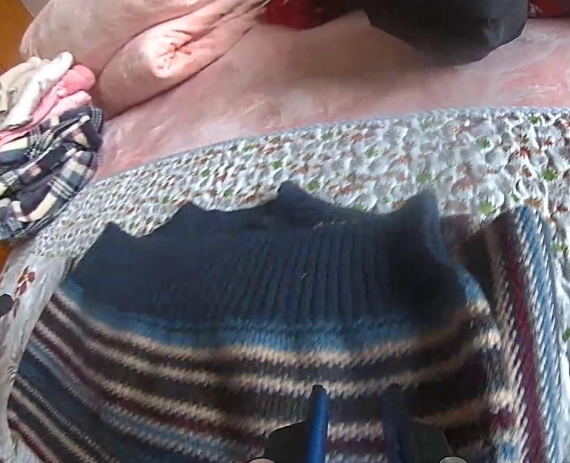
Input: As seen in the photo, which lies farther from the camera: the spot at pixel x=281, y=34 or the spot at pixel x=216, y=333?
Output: The spot at pixel x=281, y=34
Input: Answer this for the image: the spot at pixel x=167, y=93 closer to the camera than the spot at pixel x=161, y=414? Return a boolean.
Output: False
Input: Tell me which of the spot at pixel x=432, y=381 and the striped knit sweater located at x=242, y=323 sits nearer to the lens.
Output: The spot at pixel x=432, y=381
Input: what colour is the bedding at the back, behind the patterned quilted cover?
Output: it's a mottled light pink.
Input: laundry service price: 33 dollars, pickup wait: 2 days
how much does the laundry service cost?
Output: 33 dollars
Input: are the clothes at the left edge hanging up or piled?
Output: piled up
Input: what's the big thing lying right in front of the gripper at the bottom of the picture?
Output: it's a striped knit sweater.
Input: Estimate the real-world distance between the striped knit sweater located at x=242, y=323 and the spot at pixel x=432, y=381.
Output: Roughly 0.119 m
